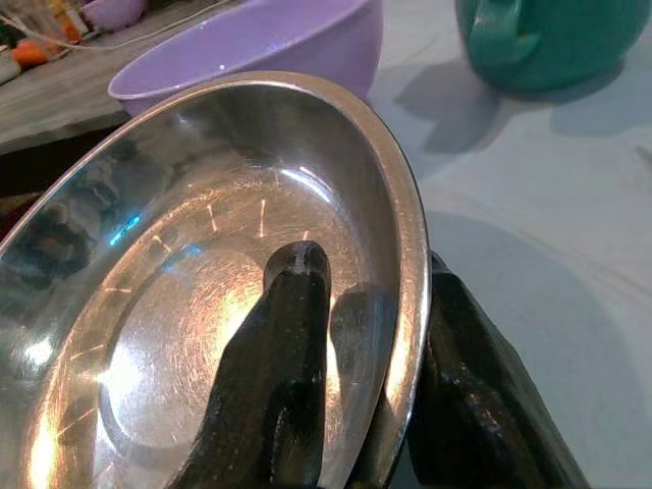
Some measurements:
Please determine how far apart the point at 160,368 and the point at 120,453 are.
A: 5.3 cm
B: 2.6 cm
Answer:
B
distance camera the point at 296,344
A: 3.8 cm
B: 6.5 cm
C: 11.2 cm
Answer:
B
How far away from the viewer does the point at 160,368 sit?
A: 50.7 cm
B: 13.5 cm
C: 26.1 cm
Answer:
B
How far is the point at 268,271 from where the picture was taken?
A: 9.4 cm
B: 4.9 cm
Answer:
A
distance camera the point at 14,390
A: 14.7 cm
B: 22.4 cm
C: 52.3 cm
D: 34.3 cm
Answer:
A
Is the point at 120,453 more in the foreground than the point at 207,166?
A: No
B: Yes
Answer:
B
